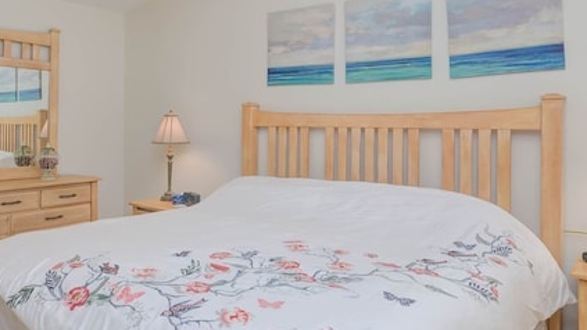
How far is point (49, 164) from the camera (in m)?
3.938
